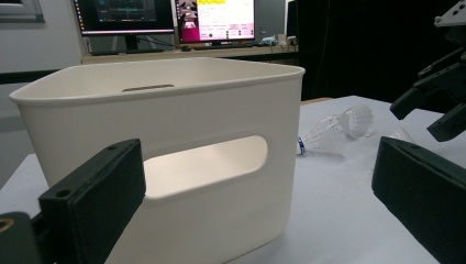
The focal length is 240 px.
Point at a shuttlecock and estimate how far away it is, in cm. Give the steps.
Pixel: (356, 118)
Edges: (351, 108), (363, 135)
Span in pixels = √((363 - 351)² + (135 - 108)²) = 30 px
Physical span ≈ 5.5 cm
Depth = focal length · physical span / span in pixels = 240 · 5.5 / 30 = 44.0 cm
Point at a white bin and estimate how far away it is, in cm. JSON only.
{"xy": [212, 122], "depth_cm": 13.9}
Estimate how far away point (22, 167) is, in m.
0.369
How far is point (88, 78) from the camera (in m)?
0.313
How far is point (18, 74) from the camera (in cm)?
101.4
